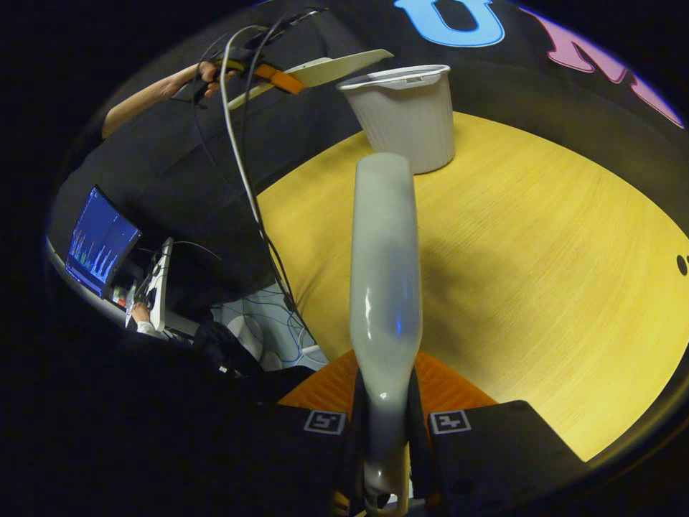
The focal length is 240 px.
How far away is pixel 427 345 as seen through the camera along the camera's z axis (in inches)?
9.97

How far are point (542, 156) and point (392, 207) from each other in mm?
484

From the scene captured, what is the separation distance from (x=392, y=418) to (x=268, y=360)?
1.358 m

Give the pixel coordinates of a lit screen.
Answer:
(98, 240)

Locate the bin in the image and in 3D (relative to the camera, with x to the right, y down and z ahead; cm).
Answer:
[407,118], at (9.1, -26.1, 29.9)

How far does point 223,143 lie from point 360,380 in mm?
939

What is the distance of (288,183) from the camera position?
62.9cm

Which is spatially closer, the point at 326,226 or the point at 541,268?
the point at 541,268

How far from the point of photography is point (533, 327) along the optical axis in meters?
0.198

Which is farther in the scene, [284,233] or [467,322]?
[284,233]

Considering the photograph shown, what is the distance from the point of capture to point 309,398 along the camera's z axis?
0.083 meters

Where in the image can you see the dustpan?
(335, 68)

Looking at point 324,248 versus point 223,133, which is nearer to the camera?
point 324,248

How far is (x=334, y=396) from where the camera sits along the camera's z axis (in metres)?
0.085

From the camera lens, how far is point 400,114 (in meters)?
0.295

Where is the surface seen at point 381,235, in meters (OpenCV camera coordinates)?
(0.017, -0.012, 0.104)

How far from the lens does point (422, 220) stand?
0.350 m

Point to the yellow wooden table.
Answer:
[529,251]

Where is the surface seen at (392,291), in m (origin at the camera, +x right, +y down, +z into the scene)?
(0.021, 0.016, 0.096)

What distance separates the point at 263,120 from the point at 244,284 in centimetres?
110.0

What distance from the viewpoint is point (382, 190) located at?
0.111 meters
